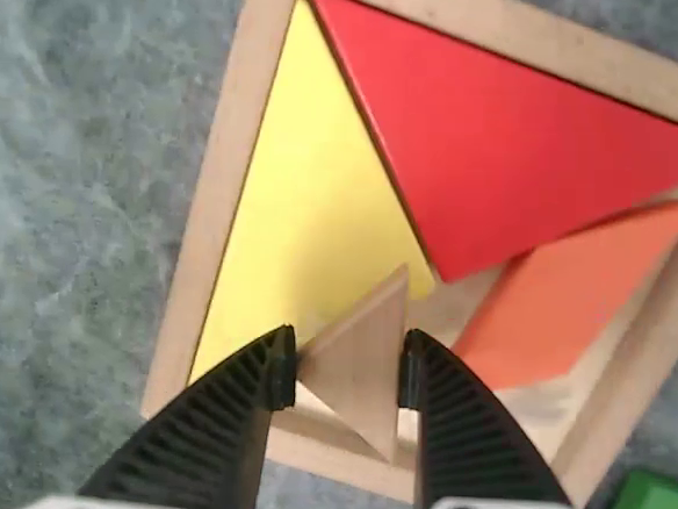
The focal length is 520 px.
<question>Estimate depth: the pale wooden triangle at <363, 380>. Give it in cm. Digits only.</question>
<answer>11.9</answer>
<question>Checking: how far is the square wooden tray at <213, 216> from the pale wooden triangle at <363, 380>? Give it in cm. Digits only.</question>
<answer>5.6</answer>
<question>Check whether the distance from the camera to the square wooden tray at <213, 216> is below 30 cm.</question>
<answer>yes</answer>
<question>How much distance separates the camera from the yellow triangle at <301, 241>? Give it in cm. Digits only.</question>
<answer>13.2</answer>
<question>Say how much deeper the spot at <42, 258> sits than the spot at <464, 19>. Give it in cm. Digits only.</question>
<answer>2.8</answer>
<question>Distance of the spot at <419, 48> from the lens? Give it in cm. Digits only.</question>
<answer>11.8</answer>
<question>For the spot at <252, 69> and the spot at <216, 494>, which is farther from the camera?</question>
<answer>spot at <252, 69></answer>
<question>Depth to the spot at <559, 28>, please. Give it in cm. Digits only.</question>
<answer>11.5</answer>
